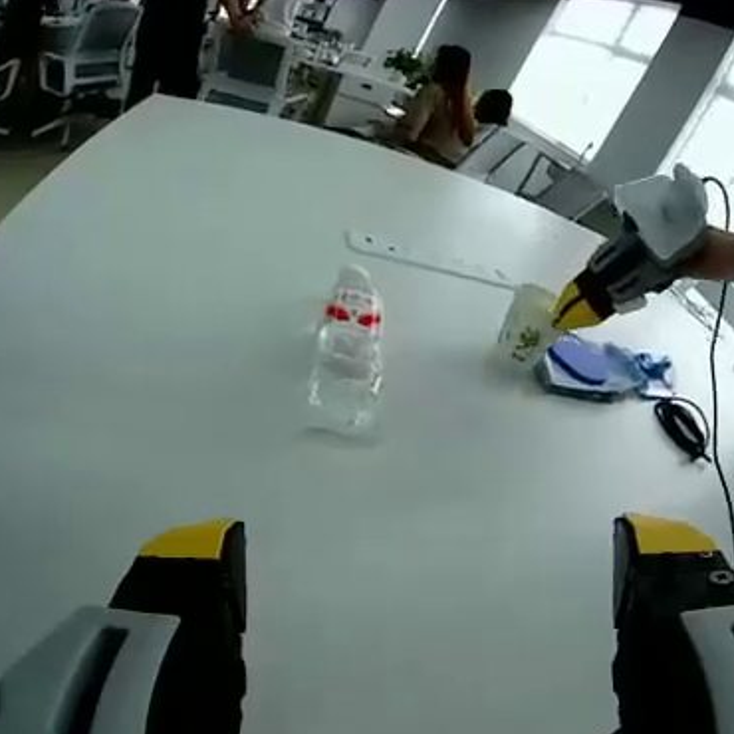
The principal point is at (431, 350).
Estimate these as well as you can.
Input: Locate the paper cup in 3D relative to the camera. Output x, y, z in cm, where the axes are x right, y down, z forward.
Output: (10.3, -0.7, 43.8)
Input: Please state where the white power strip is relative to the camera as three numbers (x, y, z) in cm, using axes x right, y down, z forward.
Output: (-8.0, -13.2, 56.2)
